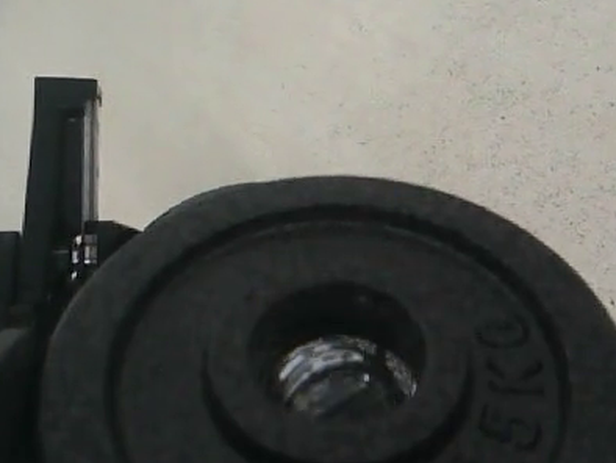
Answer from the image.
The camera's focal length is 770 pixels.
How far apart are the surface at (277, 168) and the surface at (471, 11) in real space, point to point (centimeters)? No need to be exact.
about 15 centimeters
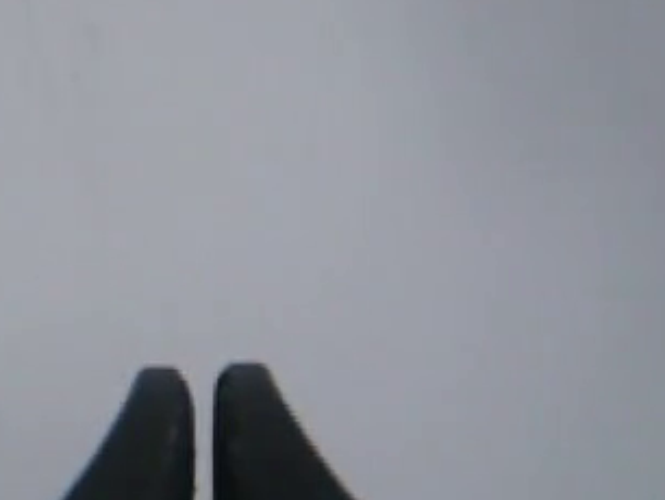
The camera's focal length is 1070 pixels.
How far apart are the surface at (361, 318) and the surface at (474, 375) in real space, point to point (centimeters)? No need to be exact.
about 8 centimeters
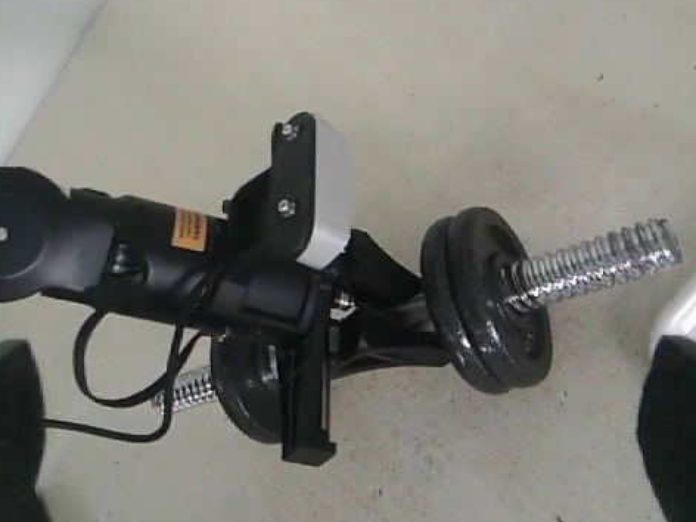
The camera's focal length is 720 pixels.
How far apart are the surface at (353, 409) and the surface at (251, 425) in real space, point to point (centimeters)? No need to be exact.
about 11 centimeters
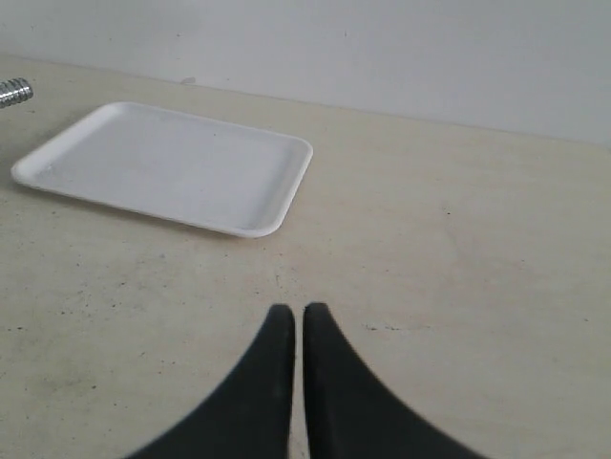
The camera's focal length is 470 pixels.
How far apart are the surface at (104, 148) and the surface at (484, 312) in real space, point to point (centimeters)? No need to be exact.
about 41 centimeters
